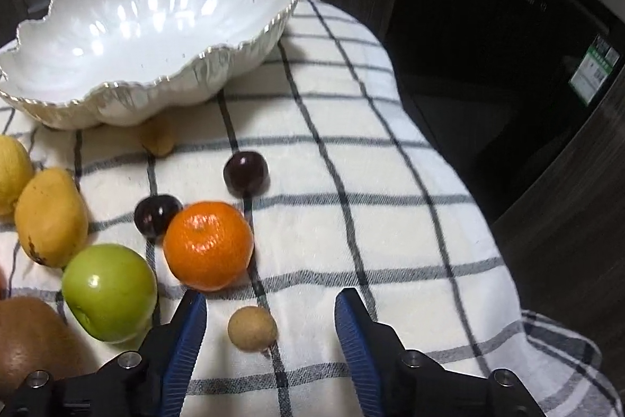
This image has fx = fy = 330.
Input: Nudge the small round tan fruit located at x=251, y=328 a little leftward in the picture: are the kiwi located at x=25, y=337 and the small round tan fruit located at x=251, y=328 then closer together or further apart?
Output: closer together
Input: If a robot wrongly reported which side of the small round tan fruit located at x=251, y=328 the kiwi is on, what did it report, left or right?
Output: right
